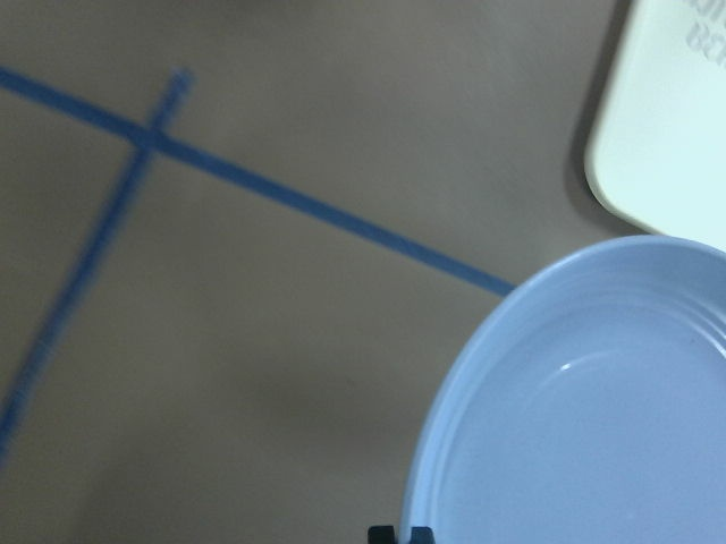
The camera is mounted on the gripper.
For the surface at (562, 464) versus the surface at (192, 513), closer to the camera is the surface at (562, 464).
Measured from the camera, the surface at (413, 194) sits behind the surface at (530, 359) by ten centimetres.
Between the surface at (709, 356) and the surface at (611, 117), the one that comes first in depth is the surface at (709, 356).
